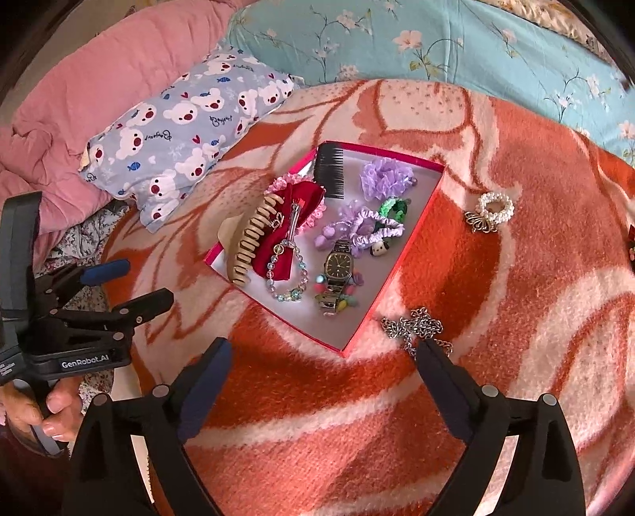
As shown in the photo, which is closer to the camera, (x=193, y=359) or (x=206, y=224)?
(x=193, y=359)

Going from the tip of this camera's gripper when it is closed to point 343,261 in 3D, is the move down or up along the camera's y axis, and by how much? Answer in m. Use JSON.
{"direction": "up", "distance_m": 0.048}

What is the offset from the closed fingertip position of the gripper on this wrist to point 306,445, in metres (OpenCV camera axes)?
(-0.014, 0.099, 0.026)

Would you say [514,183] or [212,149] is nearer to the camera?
[514,183]

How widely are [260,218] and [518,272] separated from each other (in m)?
0.311

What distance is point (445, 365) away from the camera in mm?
83

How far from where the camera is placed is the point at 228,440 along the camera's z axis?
15.4 centimetres

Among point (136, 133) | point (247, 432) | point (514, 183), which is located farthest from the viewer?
point (136, 133)

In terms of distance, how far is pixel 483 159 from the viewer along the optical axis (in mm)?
319

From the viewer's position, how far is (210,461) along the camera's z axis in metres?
0.143

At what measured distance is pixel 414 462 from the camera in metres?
0.140

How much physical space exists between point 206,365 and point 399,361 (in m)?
0.177

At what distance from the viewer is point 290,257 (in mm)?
282

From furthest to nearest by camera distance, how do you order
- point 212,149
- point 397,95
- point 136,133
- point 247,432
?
1. point 212,149
2. point 397,95
3. point 136,133
4. point 247,432

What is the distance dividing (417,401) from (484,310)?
112 mm

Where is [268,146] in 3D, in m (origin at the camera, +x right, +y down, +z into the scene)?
(-0.116, -0.272, 0.474)

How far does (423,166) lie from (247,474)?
41.7 cm

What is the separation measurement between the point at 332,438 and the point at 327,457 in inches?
0.69

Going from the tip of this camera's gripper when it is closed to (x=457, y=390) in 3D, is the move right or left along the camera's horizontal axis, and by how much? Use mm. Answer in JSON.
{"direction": "right", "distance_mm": 47}

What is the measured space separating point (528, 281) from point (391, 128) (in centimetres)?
35.6

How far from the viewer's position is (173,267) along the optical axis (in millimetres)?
334

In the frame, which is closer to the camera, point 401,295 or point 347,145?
point 401,295

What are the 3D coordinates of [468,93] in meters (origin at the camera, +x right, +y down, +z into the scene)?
(0.292, -0.357, 0.323)

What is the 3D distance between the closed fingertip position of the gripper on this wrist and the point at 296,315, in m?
0.122

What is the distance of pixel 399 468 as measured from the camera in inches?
5.49

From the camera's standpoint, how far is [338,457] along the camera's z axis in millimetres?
153

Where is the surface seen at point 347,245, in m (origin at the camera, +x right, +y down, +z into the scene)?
(0.026, -0.027, 0.255)
